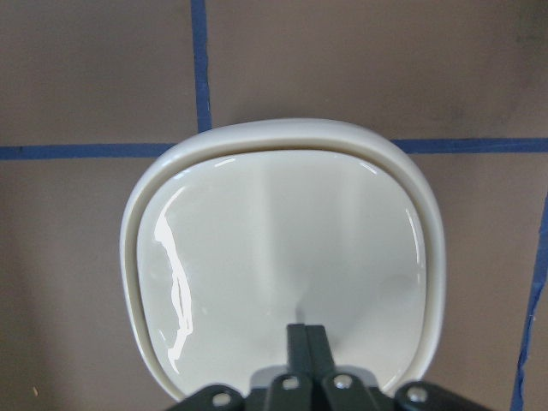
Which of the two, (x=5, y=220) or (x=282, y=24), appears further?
(x=5, y=220)

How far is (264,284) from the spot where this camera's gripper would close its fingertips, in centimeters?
3.2

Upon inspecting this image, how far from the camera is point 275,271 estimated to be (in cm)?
15.8

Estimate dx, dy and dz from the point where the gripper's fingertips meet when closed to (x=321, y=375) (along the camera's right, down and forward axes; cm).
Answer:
(0.2, -0.7, -3.8)

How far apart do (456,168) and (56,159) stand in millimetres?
286

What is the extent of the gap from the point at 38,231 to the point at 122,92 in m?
0.130

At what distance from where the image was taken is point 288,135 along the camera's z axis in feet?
0.469

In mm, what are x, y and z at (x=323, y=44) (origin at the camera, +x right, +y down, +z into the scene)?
(29, -103, 259)

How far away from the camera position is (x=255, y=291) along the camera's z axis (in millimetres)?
161

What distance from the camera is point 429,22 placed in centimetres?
25.1

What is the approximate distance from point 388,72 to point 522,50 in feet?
0.281

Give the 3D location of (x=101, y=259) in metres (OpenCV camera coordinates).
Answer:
(-0.139, 0.044, 0.308)

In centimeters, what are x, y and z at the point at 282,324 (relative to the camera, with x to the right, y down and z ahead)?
(0.2, 5.0, 16.4)

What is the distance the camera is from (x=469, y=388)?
0.317 m

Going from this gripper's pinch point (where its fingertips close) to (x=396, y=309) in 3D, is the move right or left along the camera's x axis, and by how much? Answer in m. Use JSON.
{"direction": "right", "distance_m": 0.036}

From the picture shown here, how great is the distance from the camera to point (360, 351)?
16.4 centimetres

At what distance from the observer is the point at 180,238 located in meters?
0.156

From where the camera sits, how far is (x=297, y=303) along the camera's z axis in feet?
0.528

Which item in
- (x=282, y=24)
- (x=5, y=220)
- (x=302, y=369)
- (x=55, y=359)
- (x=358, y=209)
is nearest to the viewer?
(x=302, y=369)

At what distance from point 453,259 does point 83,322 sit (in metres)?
0.296

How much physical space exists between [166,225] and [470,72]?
0.219 m

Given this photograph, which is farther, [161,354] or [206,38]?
[206,38]

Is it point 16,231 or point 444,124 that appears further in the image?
point 16,231

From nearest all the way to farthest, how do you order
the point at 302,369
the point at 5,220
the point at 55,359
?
the point at 302,369 → the point at 5,220 → the point at 55,359

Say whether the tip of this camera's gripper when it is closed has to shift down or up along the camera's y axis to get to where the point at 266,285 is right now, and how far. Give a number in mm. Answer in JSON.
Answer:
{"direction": "up", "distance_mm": 27}

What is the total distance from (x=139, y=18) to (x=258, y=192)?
0.183m

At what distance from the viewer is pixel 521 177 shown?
0.893ft
